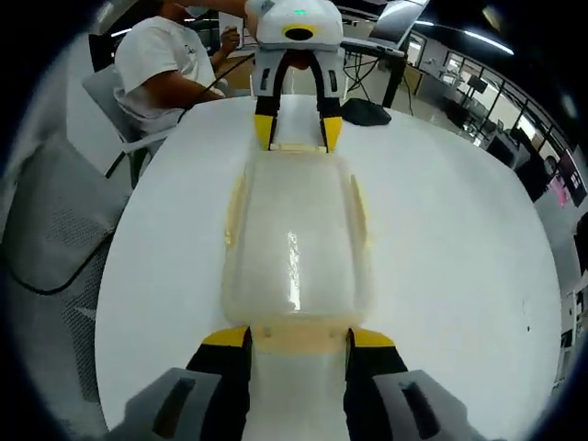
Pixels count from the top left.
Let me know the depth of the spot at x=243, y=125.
The spot at x=243, y=125 appears at a camera distance of 254 millimetres.

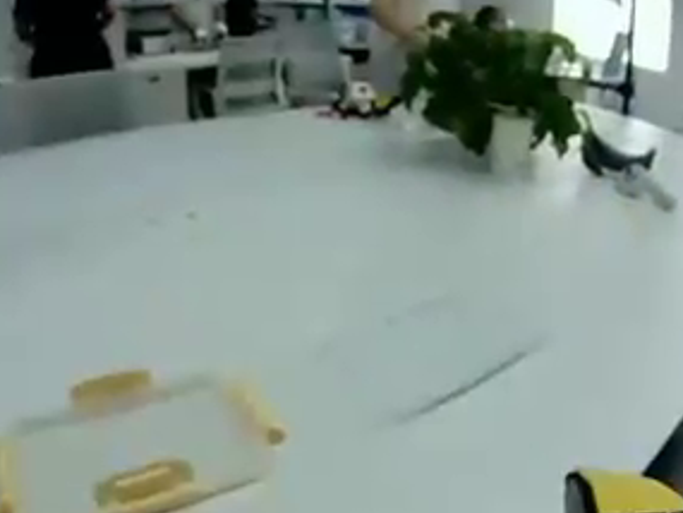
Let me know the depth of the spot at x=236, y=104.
The spot at x=236, y=104 appears at a camera distance of 3039 millimetres.

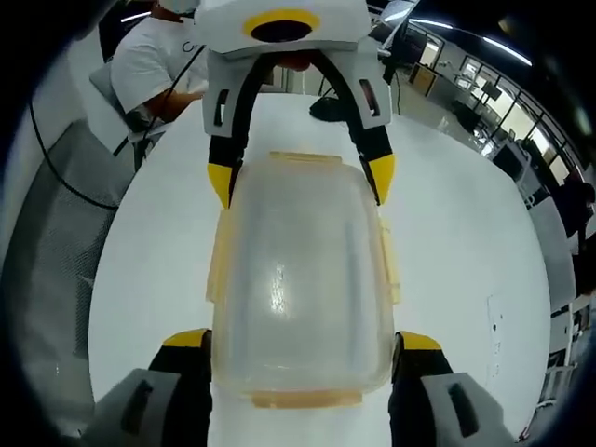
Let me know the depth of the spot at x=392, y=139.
The spot at x=392, y=139 appears at a camera distance of 321 millimetres.

